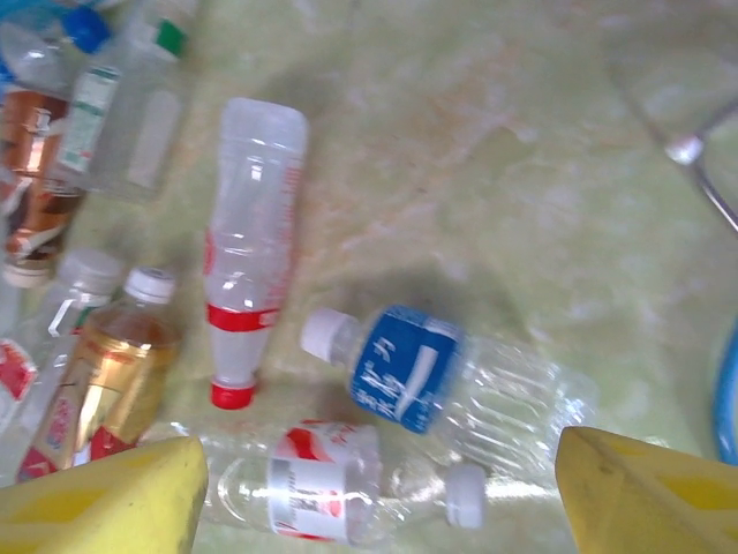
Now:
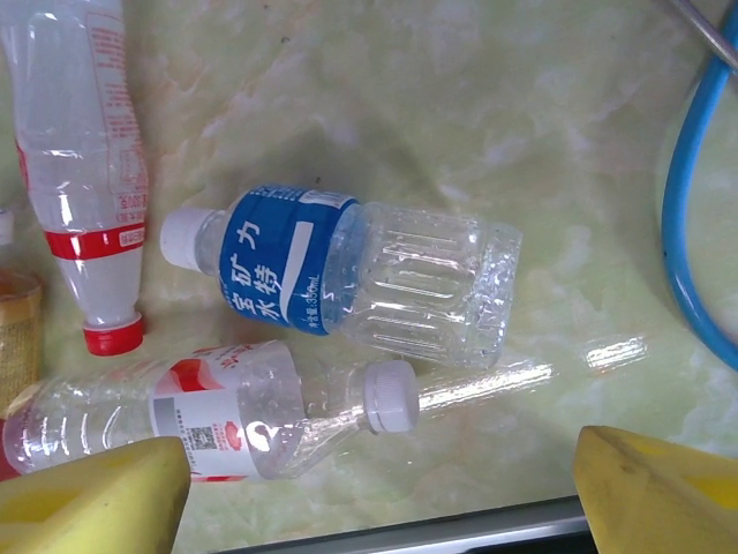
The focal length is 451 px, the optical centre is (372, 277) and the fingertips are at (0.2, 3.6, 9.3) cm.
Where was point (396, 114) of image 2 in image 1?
[502, 264]
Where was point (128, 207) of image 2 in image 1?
[272, 295]
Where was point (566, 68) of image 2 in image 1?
[646, 258]
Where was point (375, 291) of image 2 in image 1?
[473, 410]
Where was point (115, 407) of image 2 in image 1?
[235, 458]
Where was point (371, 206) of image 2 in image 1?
[480, 342]
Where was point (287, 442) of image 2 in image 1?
[377, 517]
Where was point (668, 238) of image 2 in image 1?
[720, 411]
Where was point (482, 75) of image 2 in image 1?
[576, 249]
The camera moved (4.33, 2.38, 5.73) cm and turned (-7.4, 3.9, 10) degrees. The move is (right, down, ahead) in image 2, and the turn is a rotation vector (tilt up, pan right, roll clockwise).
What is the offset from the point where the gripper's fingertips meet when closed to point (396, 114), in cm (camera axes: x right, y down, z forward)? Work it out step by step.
Match in image 1: (502, 264)
Lens distortion: small
Corrected for the turn = (502, 264) rotated by (7.4, -3.9, -10) degrees = (462, 186)
Parallax in y = 186 - 114 = 72 px
Pixels from centre = 186 - 277 = -91 px
Depth = (focal length · move down - pixels from centre · move ahead) / parallax = (451 · 2.38 - (-91) · 5.73) / 72 = (1073.38 - (-521.43)) / 72 = 1594.81 / 72 = 22.2 cm
Right of the camera = (x - centre x) · depth / focal length = (396 - 372) · 22.2 / 451 = 1.2 cm
Down from the camera = (y - centre y) · depth / focal length = (114 - 277) · 22.2 / 451 = -8.0 cm
Offset = (right, down, depth) - fingertips = (1.2, -8.0, 22.2) - (0.2, 3.6, 9.3) = (1.0, -11.6, 12.9) cm
Between the fingers? no
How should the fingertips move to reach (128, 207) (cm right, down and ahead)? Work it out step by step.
Match in image 1: (272, 295)
Lens distortion: small
Corrected for the turn = (272, 295) rotated by (7.4, -3.9, -10) degrees = (239, 257)
Parallax in x = 239 - 128 = 111 px
Pixels from centre = 239 - 372 = -133 px
Depth = (focal length · move right - pixels from centre · move ahead) / parallax = (451 · 4.33 - (-133) · 5.73) / 111 = (1952.83 - (-762.09)) / 111 = 2714.92 / 111 = 24.5 cm
Right of the camera ≈ -13.4 cm
Down from the camera ≈ -3.9 cm
Offset = (right, down, depth) - fingertips = (-13.4, -3.9, 24.5) - (0.2, 3.6, 9.3) = (-13.6, -7.5, 15.2) cm
Between the fingers? no
